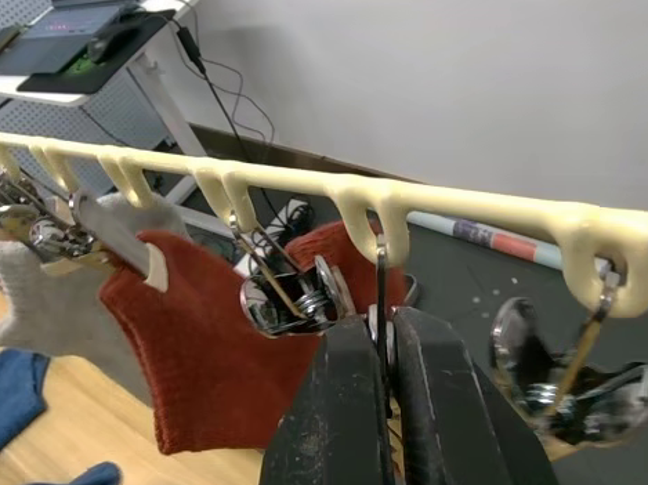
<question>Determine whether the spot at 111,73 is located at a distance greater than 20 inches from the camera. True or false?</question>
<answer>true</answer>
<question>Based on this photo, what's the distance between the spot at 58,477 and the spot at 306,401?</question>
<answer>Straight-line distance, the spot at 58,477 to the spot at 306,401: 16 inches.</answer>
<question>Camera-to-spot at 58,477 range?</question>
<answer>Looking through the camera, the spot at 58,477 is about 15 inches away.</answer>
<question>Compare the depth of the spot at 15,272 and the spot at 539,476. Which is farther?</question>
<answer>Checking the spot at 15,272 against the spot at 539,476, the farther from the camera turns out to be the spot at 15,272.</answer>
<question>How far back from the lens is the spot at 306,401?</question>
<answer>The distance between the camera and the spot at 306,401 comes out to 3 inches.</answer>
